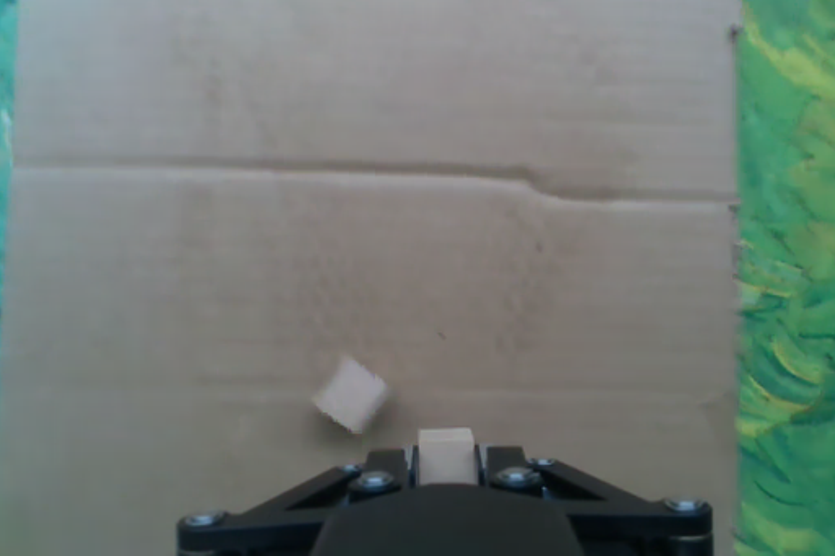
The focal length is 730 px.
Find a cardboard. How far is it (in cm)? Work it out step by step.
Pixel: (382, 167)
Opposite edges: (8, 262), (731, 262)
Apparent size = 731 - 8 = 723 px
Real size ≈ 29.3 cm
Depth = focal length * real size / apparent size = 730 * 29.3 / 723 = 29.6 cm
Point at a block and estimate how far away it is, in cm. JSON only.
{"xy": [349, 400], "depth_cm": 28.2}
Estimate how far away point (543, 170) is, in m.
0.307
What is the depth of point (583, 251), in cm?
30.6
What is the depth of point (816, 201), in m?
0.314
